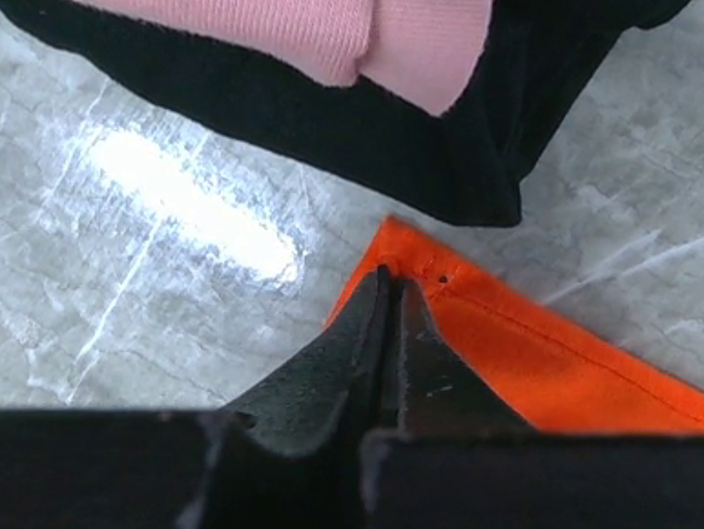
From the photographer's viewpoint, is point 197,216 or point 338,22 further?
point 197,216

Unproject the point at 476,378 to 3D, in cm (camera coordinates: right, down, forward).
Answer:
(1.6, 1.5, 9.2)

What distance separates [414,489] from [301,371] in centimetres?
6.4

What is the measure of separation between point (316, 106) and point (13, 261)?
8.4 centimetres

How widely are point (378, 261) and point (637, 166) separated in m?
0.058

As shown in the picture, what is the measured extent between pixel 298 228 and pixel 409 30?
7.0 cm

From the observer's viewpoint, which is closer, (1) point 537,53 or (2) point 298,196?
(1) point 537,53

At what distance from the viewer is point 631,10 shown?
0.116 m

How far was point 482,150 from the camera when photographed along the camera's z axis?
112 millimetres

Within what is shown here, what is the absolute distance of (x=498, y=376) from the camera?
0.519 ft

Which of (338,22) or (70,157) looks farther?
(70,157)

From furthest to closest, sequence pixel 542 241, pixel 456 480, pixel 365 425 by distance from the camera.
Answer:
pixel 542 241 > pixel 365 425 > pixel 456 480

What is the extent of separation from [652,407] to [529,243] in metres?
0.047

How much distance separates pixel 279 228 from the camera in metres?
0.154

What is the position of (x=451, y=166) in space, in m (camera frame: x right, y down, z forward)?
(0.017, -0.016, 0.117)

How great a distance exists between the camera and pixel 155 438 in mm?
35

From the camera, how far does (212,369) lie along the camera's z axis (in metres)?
0.165

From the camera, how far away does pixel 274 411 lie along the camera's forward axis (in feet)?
0.269

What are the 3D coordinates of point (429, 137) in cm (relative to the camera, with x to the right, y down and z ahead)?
(1.3, -2.1, 11.5)

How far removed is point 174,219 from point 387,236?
0.149ft

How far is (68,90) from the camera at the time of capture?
0.150m

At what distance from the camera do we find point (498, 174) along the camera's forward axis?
0.115 meters

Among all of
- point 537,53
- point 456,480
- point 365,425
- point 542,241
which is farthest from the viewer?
point 542,241
